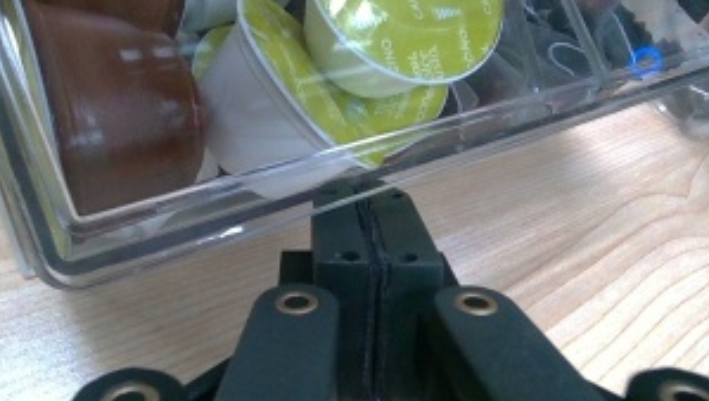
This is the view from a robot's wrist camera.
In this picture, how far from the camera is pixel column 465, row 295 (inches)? 3.2 inches
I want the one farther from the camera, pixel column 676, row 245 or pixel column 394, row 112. Pixel column 676, row 245
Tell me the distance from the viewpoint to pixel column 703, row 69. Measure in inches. 7.7 inches
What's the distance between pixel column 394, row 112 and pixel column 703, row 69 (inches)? 5.4 inches
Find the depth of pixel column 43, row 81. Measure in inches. 3.2 inches
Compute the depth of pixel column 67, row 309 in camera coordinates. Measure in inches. 5.8 inches
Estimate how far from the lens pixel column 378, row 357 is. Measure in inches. 3.4 inches
